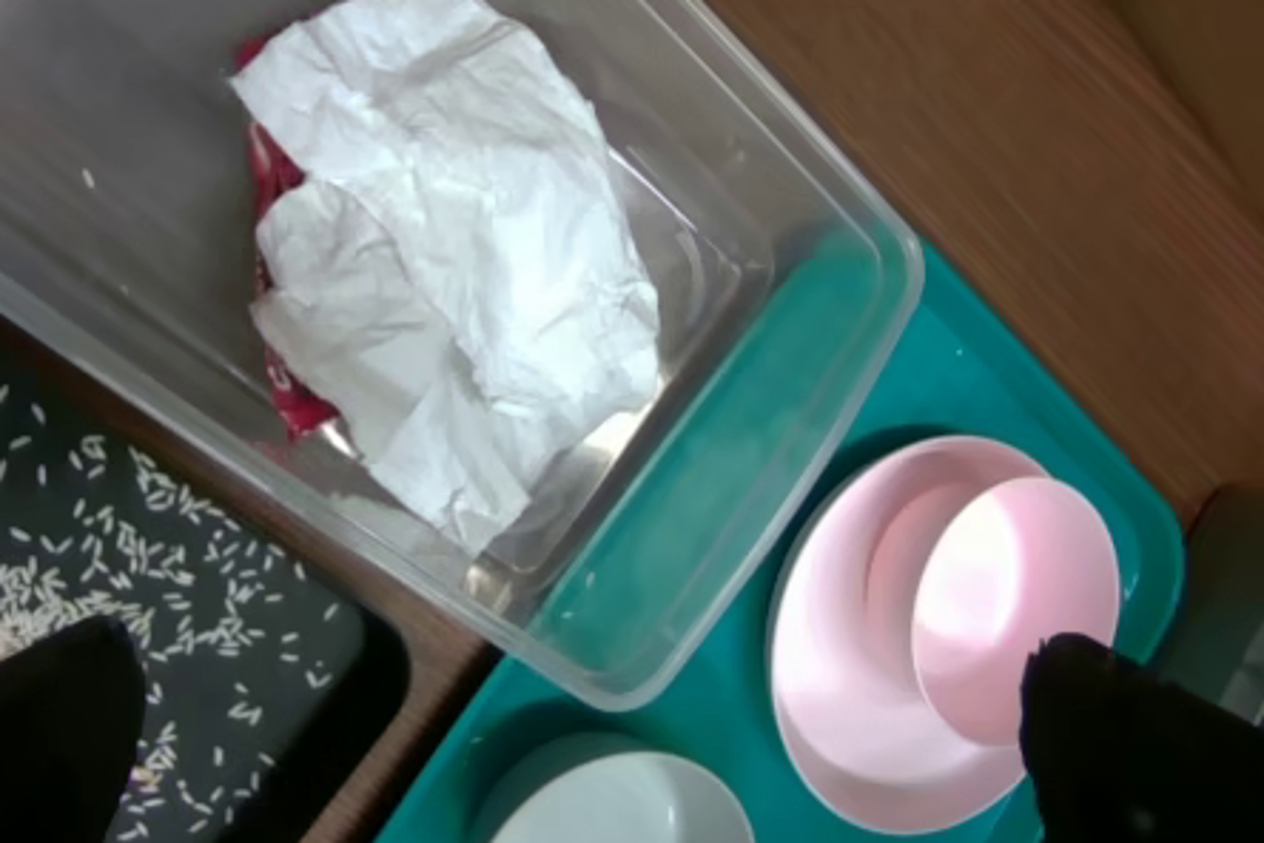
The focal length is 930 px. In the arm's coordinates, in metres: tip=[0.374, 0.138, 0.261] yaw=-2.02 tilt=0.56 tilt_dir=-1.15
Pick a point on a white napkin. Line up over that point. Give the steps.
White napkin: at (459, 309)
Going straight down, the gripper lands at: (332, 419)
Gap right in the image ≈ 0.040 m
Gap up in the image ≈ 0.036 m
Image right, in the arm's axes = (cos(yaw), sin(yaw)) = (cos(-2.02), sin(-2.02)) = (-0.434, -0.901)
Image up, in the arm's axes = (-sin(yaw), cos(yaw)) = (0.901, -0.434)
Move = gap right * image right + gap up * image up = 0.040 * (-0.434, -0.901) + 0.036 * (0.901, -0.434) = (0.015, -0.052) m
New position = tip + move = (0.374, 0.138) + (0.015, -0.052) = (0.389, 0.086) m
Distance to move = sqrt(0.015^2 + (-0.052)^2) = 0.054 m
Lined up already (within 0.02 m)? 0.054 >= 0.02, so no
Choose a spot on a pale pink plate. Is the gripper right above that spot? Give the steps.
Pale pink plate: at (898, 776)
Going straight down, the gripper lands at: (332, 419)
Gap right in the image ≈ 0.268 m
Gap up in the image ≈ -0.187 m
Image right, in the arm's axes = (cos(yaw), sin(yaw)) = (cos(-2.02), sin(-2.02)) = (-0.434, -0.901)
Image up, in the arm's axes = (-sin(yaw), cos(yaw)) = (0.901, -0.434)
Move = gap right * image right + gap up * image up = 0.268 * (-0.434, -0.901) + (-0.187) * (0.901, -0.434) = (-0.285, -0.160) m
New position = tip + move = (0.374, 0.138) + (-0.285, -0.160) = (0.089, -0.022) m
Distance to move = sqrt((-0.285)^2 + (-0.160)^2) = 0.327 m
Lined up (within 0.02 m)? 0.327 >= 0.02, so no
